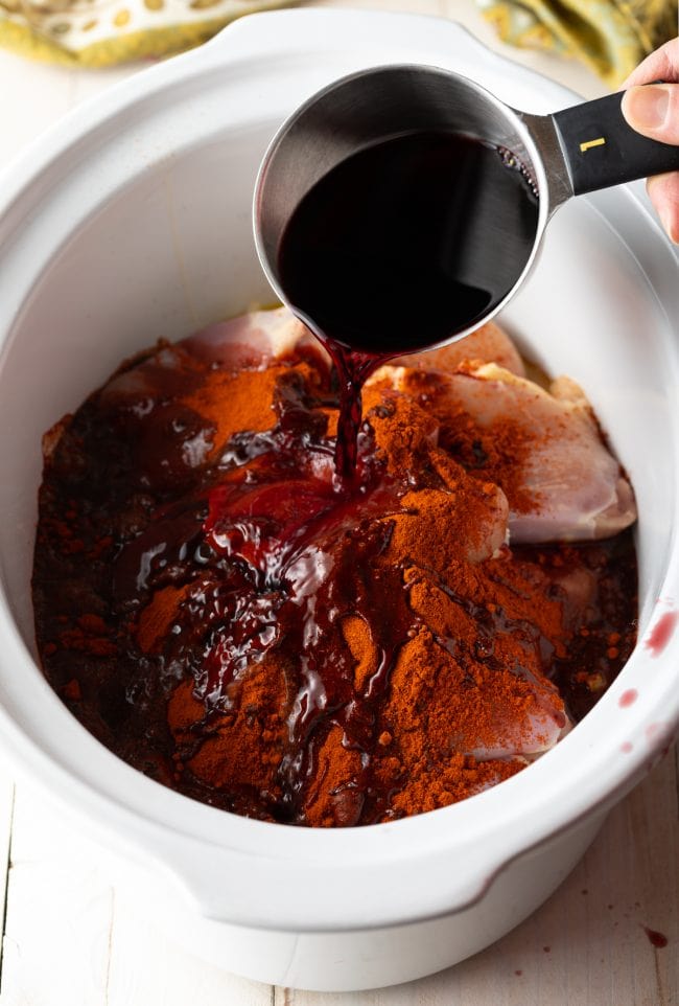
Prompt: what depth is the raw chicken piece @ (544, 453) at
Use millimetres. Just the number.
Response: 542

